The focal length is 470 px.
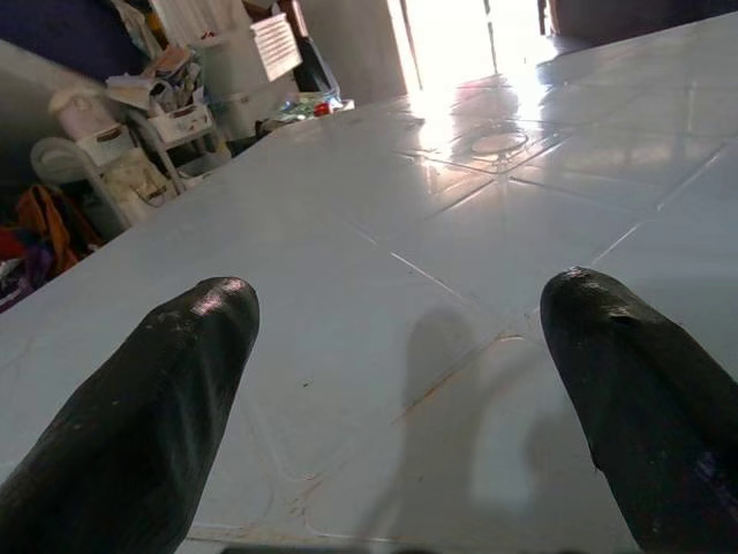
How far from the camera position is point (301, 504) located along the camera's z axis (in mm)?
157

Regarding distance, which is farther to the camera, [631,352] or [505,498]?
[505,498]

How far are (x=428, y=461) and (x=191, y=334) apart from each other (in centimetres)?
10.6

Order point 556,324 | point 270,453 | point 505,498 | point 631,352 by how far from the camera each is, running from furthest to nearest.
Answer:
point 270,453 > point 505,498 > point 556,324 > point 631,352

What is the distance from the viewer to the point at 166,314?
0.081 m

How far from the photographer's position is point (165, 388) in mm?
65

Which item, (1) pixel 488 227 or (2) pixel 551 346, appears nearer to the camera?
(2) pixel 551 346

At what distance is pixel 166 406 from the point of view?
0.065 metres

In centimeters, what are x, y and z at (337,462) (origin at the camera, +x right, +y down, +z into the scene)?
(-1.3, 6.7, 16.8)

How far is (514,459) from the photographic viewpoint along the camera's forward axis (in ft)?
0.477

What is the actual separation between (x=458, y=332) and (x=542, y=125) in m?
0.312

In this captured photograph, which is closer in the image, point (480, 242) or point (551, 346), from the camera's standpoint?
point (551, 346)

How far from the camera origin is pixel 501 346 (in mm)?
192

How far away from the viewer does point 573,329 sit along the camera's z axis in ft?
0.283

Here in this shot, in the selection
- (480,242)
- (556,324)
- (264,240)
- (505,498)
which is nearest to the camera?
(556,324)

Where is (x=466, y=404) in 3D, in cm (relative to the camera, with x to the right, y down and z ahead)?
(3.4, 4.7, 17.2)

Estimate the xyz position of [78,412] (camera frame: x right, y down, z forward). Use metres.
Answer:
(-0.039, 0.018, 0.062)

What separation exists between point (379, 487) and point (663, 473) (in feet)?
0.346

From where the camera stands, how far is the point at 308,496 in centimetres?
15.9

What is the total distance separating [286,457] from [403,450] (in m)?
0.046

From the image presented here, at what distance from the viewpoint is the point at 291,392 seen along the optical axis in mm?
206

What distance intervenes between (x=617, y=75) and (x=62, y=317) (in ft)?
2.019

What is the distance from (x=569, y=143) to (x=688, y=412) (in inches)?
14.34
